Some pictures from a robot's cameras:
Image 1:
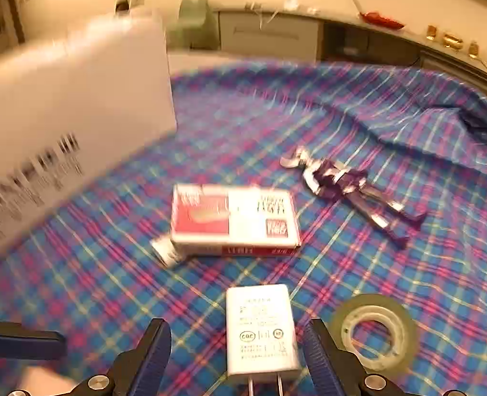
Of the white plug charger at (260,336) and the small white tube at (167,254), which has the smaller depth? white plug charger
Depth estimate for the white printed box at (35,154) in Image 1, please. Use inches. 7
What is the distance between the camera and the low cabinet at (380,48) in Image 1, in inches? 51
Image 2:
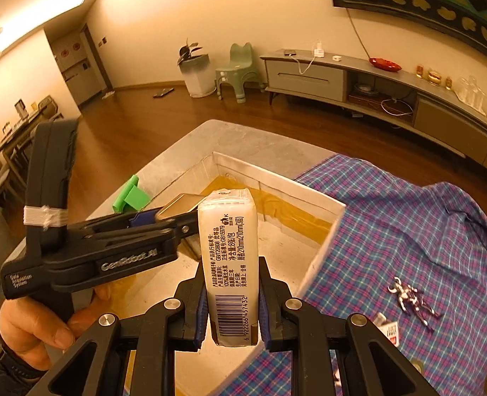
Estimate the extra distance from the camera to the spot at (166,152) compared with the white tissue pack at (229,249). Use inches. 21
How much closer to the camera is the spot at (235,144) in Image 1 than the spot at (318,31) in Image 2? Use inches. 38
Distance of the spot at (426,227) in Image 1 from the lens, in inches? 7
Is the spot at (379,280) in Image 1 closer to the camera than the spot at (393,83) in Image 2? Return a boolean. True
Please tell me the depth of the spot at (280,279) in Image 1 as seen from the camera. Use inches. 6
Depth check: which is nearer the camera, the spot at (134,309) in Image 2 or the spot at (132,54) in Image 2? spot at (134,309) in Image 2
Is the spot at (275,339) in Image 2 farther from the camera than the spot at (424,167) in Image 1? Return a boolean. False
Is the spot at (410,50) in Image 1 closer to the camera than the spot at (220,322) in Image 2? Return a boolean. False
